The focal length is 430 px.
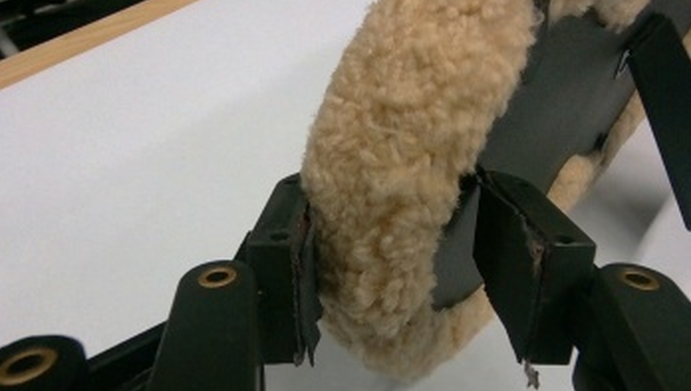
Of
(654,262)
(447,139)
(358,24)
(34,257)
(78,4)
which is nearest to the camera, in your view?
(447,139)

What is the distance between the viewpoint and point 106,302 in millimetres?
186

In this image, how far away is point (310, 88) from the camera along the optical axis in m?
0.276

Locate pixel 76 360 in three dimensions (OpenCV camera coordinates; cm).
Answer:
(-3.5, 2.2, 5.8)

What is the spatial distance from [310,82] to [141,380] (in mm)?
238

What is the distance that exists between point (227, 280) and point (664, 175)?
22.1 centimetres

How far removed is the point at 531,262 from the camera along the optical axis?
74 mm

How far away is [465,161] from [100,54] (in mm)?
336

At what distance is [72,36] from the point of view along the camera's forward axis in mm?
376

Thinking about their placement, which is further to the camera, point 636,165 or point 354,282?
point 636,165

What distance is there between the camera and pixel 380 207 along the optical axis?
82 mm

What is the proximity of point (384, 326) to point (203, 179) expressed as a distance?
0.165 m

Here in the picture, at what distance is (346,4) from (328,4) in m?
0.015

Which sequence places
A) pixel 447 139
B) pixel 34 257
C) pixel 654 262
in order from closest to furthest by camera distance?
pixel 447 139 < pixel 654 262 < pixel 34 257

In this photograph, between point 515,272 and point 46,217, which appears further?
point 46,217

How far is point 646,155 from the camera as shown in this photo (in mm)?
213

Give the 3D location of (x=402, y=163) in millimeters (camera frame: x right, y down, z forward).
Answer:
(10, -6, 79)

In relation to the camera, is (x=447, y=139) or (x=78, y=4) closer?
(x=447, y=139)

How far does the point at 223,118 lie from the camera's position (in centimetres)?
26.3

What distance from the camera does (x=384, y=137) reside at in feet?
0.263

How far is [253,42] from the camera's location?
1.047ft

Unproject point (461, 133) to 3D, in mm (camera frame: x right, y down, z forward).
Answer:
(21, -11, 78)

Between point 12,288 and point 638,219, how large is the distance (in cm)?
28.1
